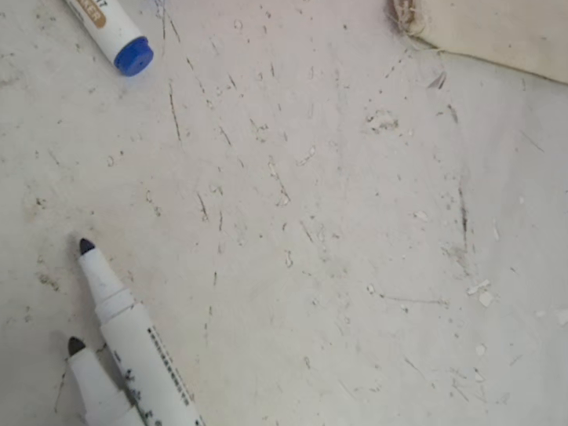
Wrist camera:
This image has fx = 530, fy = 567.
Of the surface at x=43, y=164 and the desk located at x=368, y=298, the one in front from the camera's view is the surface at x=43, y=164.
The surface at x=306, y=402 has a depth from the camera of 0.170m.
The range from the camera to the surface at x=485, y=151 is 0.229m.
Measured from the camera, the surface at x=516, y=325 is 0.211m away.
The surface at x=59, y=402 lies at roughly 0.140m from the camera.
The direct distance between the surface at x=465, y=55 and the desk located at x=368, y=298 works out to 0.113m.
